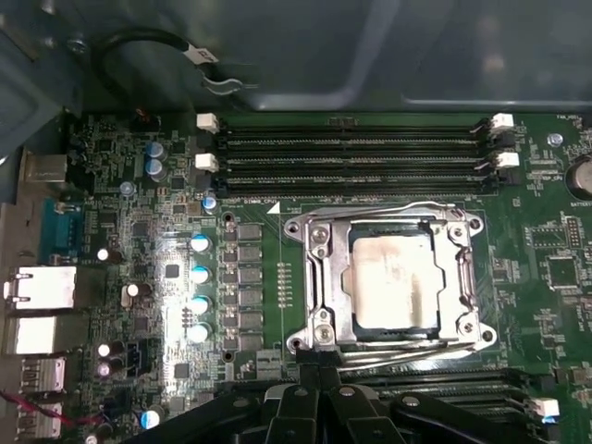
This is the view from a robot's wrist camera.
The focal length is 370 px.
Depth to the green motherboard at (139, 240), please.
7.1 inches or so.

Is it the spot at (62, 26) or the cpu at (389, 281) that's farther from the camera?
Probably the cpu at (389, 281).

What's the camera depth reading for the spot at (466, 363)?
The depth is 7.0 inches.

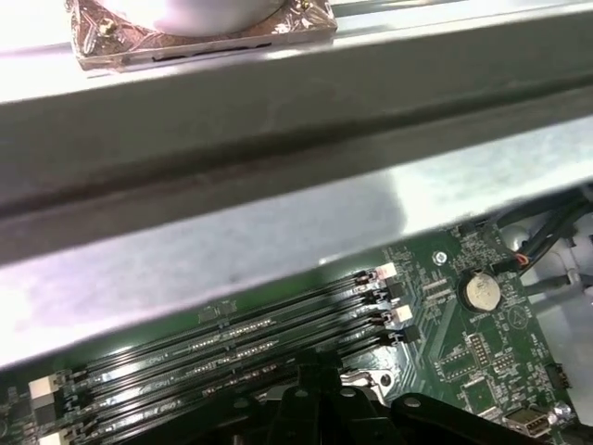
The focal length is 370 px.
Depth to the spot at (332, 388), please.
4.6 inches or so.

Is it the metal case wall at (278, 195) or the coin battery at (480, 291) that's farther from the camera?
Probably the coin battery.

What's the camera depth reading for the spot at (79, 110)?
The depth is 1.1 inches.

